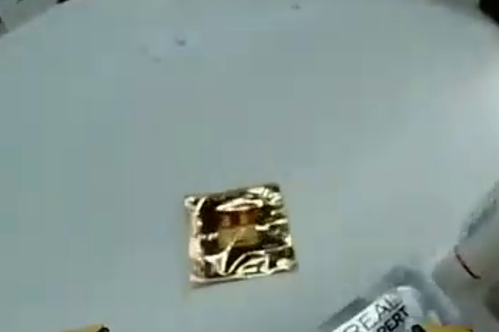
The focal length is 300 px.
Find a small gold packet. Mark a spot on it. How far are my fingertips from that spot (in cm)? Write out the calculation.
Where the fingertips would meet: pixel (245, 317), depth ≈ 12.4 cm
Small gold packet: pixel (240, 241), depth ≈ 18.3 cm
Forward = object depth − fingertip depth = 18.3 − 12.4 = 5.9 cm
Right of the fingertips ≈ -0.4 cm
Down from the fingertips ≈ -2.6 cm
Distance = √(forward² + right² + down²) = √(5.9² + (-0.4)² + (-2.6)²) = 6.5 cm
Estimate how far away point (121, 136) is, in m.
0.239
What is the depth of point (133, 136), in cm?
23.8
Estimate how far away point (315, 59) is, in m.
0.302
